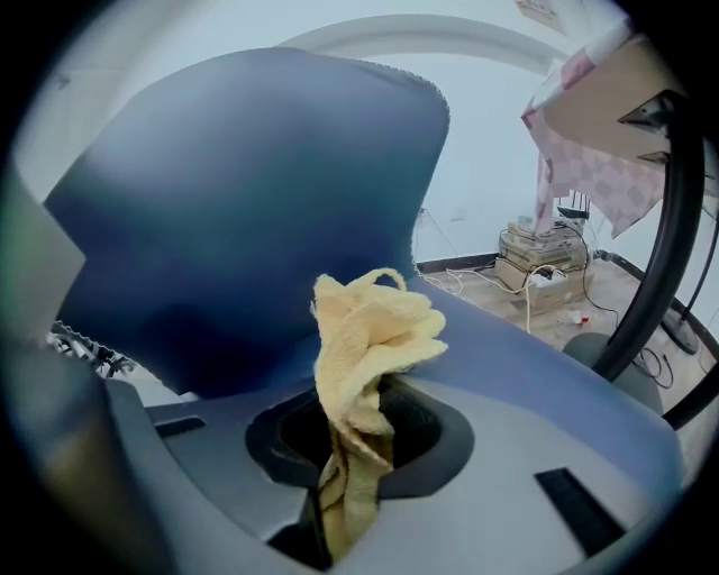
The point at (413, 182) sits 16.6 cm from the camera.
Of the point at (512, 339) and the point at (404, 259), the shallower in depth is the point at (512, 339).
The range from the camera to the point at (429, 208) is 87.0 cm.
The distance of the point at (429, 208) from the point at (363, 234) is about 88.5 cm.
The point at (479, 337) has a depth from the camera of 13.7 cm.
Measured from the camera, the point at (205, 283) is 11.4 cm away.
